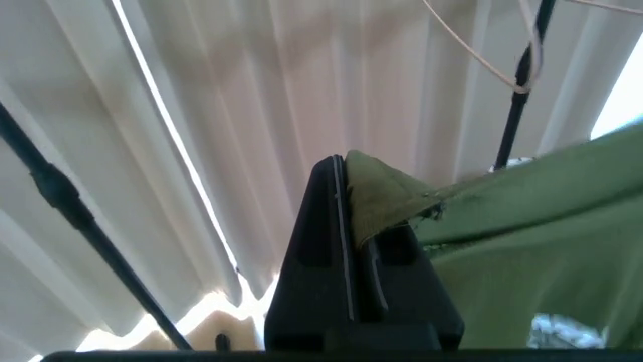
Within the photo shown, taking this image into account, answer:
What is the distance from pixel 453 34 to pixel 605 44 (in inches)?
23.36

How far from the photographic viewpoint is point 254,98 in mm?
718

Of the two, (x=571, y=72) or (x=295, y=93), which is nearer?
(x=295, y=93)

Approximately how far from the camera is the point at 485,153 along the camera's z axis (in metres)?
1.116

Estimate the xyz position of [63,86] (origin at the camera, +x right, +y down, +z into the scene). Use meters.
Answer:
(-0.478, -0.172, 0.613)

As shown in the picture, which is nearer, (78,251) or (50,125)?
(50,125)

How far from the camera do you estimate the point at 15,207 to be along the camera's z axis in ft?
2.297

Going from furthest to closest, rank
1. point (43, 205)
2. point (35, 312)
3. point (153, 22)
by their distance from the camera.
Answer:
point (35, 312) > point (43, 205) > point (153, 22)

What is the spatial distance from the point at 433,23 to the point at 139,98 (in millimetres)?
680

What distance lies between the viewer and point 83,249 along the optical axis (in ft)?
2.720

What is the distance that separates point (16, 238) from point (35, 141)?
29.2 cm

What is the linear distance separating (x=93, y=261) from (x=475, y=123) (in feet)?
3.839

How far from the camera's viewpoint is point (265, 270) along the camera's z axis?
1097 millimetres

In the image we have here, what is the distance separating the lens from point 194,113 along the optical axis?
0.705m

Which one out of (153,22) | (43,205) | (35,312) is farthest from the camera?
(35,312)

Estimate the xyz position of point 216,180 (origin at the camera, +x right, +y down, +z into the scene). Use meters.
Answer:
(-0.254, 0.004, 0.821)

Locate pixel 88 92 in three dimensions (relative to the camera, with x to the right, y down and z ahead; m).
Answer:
(-0.451, -0.171, 0.641)

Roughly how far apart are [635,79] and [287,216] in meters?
1.210

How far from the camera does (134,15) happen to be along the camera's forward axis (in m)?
0.557

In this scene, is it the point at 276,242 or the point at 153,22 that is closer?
the point at 153,22

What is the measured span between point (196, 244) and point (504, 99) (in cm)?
101.9

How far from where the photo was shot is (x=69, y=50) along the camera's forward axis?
1.953 feet

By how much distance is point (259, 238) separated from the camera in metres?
1.005
